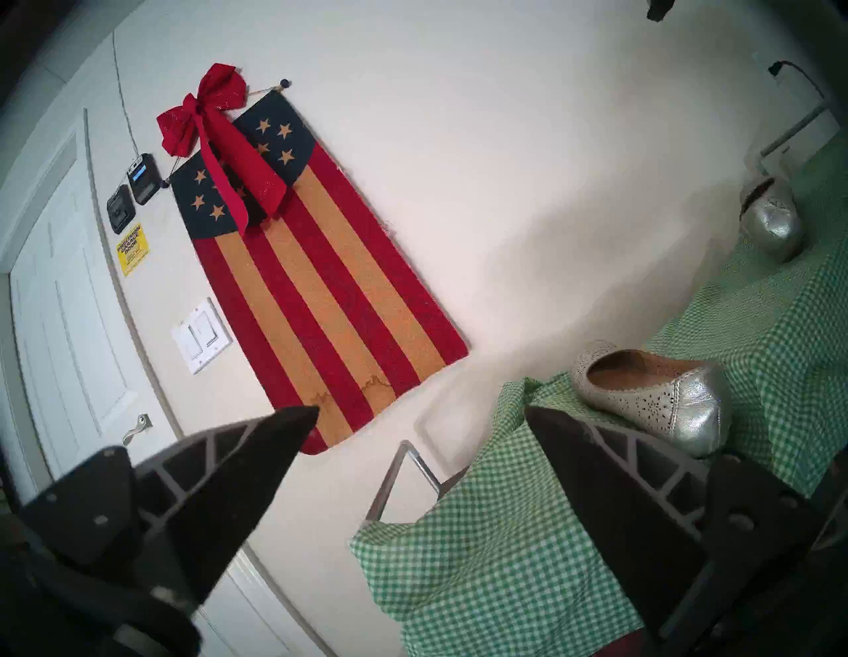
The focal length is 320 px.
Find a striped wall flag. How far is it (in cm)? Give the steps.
Pixel: (340, 329)
Opposite edges: (228, 320), (375, 218)
Span in the image = √((375 - 228)² + (320 - 218)²) = 179 px
Real span ≈ 33.3 cm
Distance from the camera = focal length · real span / span in the image = 320 · 33.3 / 179 = 59.5 cm
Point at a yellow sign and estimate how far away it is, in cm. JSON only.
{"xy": [133, 247], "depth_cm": 65.4}
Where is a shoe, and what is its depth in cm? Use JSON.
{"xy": [678, 400], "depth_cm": 21.1}
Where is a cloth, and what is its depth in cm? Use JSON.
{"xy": [499, 571], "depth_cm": 18.0}
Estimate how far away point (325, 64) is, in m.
0.63
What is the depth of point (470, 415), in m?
0.52
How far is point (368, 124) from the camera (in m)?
0.60
